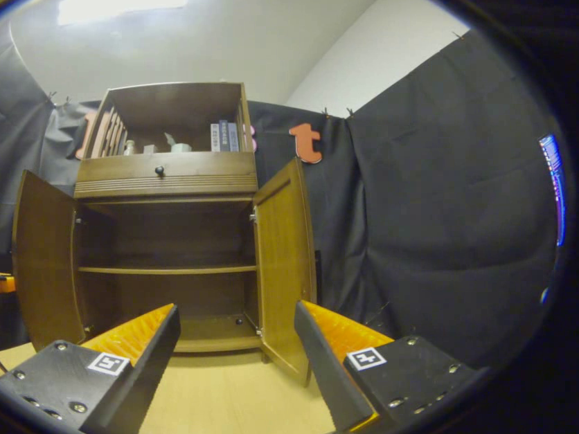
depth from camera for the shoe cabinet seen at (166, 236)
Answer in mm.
The scene depth at the shoe cabinet seen at (166, 236) is 803 mm.

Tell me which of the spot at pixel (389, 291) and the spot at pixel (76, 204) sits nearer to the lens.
Between the spot at pixel (76, 204) and the spot at pixel (389, 291), the nearer to the camera turns out to be the spot at pixel (76, 204).

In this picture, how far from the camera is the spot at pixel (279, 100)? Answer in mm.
The spot at pixel (279, 100) has a depth from the camera of 2853 mm.

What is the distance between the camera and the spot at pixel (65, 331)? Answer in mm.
Relative to the camera, the spot at pixel (65, 331) sits at a depth of 261 mm.

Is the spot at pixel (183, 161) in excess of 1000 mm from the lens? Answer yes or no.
No

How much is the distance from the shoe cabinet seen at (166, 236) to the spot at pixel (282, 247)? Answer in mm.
Measured in 3D, the distance from the shoe cabinet seen at (166, 236) to the spot at pixel (282, 247) is 583 mm.

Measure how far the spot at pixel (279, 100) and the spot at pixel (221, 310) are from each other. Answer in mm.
The estimated distance from the spot at pixel (221, 310) to the spot at pixel (279, 100) is 3125 mm.

